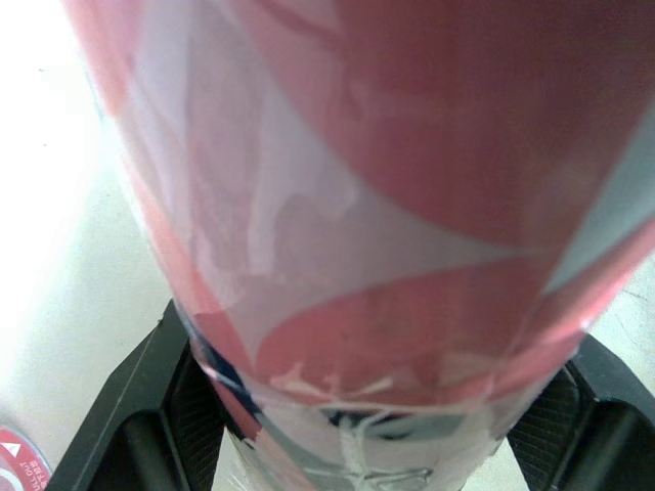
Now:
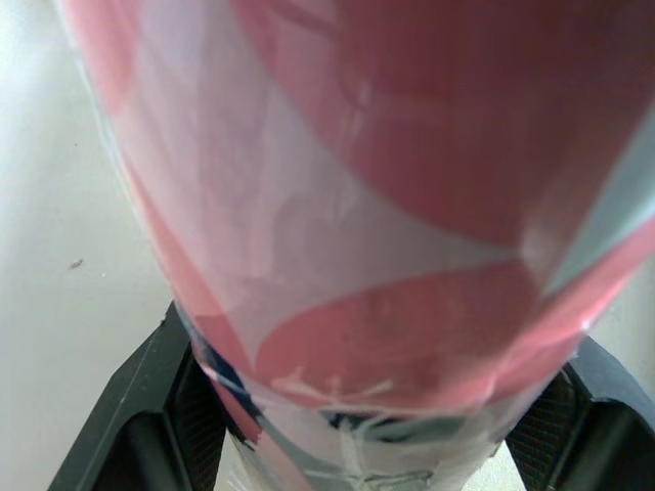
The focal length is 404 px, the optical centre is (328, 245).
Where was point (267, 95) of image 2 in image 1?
moved
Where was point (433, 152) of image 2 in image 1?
moved
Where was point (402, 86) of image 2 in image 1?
moved
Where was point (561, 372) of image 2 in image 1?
on the gripper
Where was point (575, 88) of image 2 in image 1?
on the gripper
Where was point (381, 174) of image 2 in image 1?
moved
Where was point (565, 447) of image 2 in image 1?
on the gripper
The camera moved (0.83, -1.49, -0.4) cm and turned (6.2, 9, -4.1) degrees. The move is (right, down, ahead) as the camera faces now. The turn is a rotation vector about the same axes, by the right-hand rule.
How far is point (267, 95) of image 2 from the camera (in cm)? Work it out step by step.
In image 1: it moved, so can't triangulate
Estimated depth ≈ 4.5 cm
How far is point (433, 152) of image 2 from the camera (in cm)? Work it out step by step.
In image 1: it moved, so can't triangulate
Estimated depth ≈ 4.6 cm
